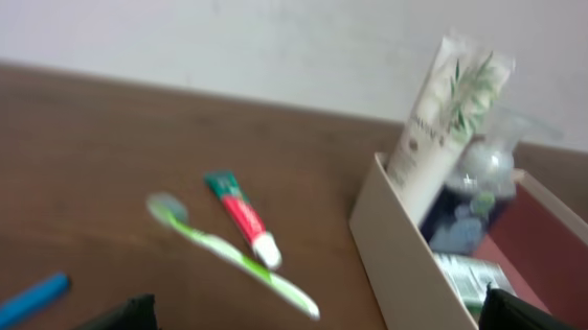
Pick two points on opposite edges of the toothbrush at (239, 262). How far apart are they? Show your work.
Real span ≈ 19.4 cm
Edges: (149, 197), (317, 319)
Span in the image = sqrt((317 - 149)^2 + (319 - 197)^2) = 208 px
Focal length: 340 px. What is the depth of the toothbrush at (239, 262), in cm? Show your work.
Distance from the camera = focal length * real span / span in the image = 340 * 19.4 / 208 = 31.7 cm
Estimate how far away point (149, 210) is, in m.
0.328
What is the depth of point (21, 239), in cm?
27.1
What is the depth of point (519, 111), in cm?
67.9
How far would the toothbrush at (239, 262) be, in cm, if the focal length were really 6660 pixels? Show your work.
Distance from the camera = focal length * real span / span in the image = 6660 * 19.4 / 208 = 621.2 cm
